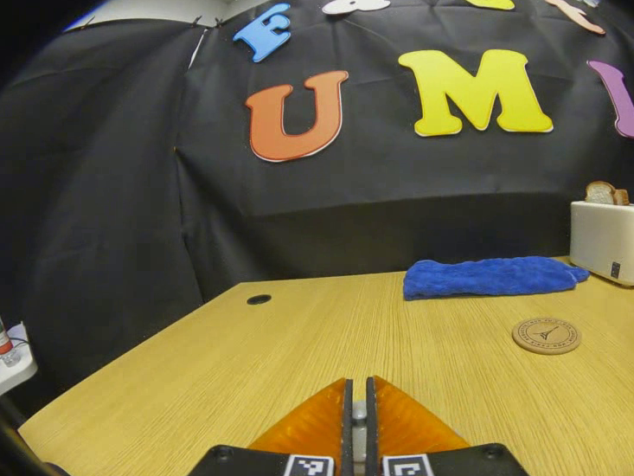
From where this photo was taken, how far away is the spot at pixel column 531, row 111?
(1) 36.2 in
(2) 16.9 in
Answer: (2)
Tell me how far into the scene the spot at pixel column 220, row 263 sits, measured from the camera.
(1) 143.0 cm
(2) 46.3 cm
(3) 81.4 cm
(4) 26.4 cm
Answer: (3)
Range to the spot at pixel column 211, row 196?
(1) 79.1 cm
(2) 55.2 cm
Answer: (1)
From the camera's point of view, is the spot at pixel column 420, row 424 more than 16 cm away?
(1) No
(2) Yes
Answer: (1)
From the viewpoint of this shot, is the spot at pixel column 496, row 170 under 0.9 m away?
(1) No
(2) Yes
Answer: (2)
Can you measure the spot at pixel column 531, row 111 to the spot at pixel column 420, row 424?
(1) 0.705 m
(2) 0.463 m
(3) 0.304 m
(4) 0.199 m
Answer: (1)
